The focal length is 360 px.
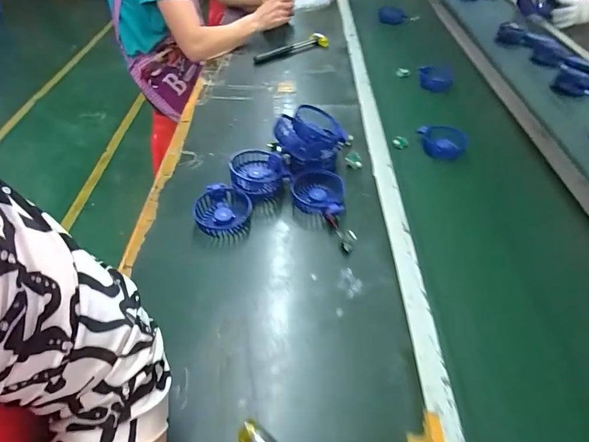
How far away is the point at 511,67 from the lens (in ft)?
3.784

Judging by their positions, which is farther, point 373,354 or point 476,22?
point 476,22

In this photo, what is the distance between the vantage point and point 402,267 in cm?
54.1

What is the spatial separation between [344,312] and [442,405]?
5.93 inches

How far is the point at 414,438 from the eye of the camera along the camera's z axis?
1.249 feet

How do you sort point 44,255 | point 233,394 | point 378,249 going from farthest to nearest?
point 378,249
point 233,394
point 44,255

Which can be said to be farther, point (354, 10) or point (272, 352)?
point (354, 10)

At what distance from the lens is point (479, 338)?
780mm

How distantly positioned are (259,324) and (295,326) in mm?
46

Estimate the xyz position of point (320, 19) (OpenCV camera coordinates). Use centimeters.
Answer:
(8.7, -68.7, 124.6)

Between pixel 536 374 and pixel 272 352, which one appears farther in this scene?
pixel 536 374

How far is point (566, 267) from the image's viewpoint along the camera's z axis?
0.711m

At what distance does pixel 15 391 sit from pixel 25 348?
1.30 inches

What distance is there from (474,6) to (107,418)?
1.815 meters

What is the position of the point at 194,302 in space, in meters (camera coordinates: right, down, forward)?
(-0.136, 0.110, 0.487)

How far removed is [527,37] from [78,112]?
78.90 inches

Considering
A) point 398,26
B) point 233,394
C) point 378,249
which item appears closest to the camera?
point 233,394

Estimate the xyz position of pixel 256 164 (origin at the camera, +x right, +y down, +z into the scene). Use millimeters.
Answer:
(-67, -99, 640)

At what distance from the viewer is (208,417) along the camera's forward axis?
391 millimetres

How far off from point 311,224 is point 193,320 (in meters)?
0.243

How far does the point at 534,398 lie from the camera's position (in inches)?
27.34

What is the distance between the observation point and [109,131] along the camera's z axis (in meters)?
1.930

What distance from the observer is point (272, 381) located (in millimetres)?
420
